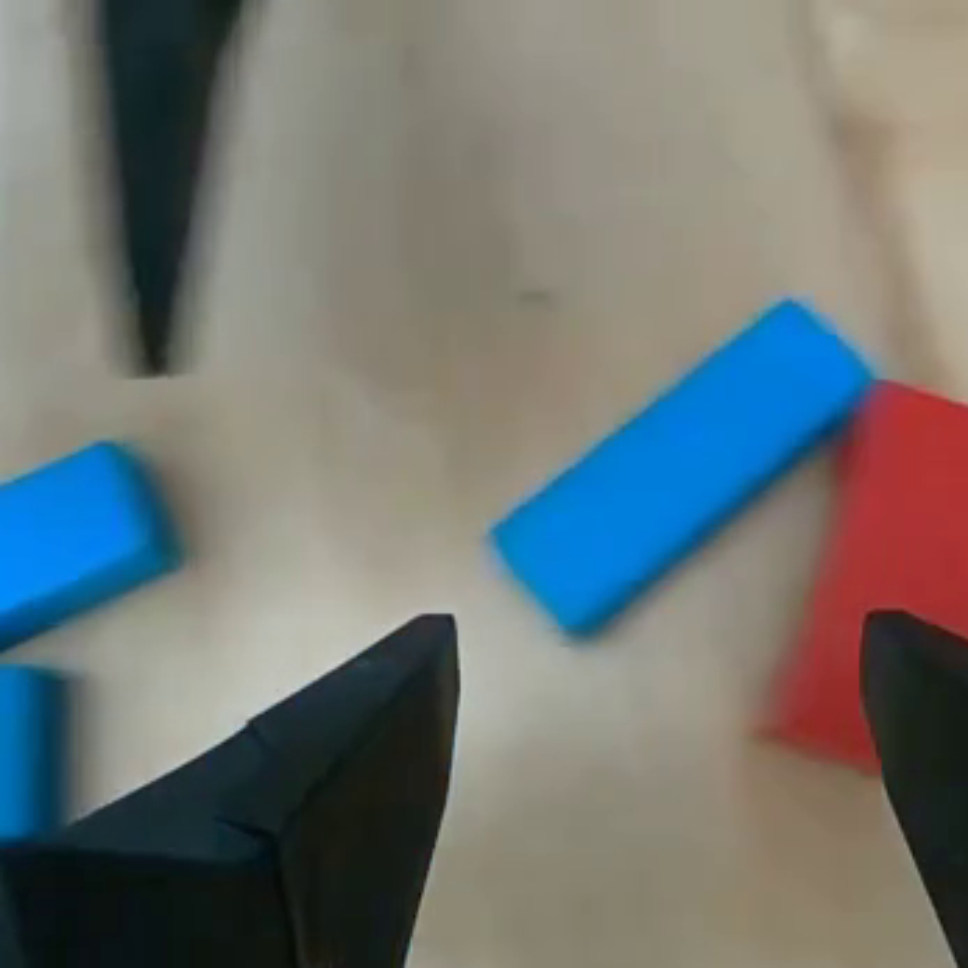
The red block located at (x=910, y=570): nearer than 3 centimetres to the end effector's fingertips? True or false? False
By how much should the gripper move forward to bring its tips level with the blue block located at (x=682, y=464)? 60 millimetres
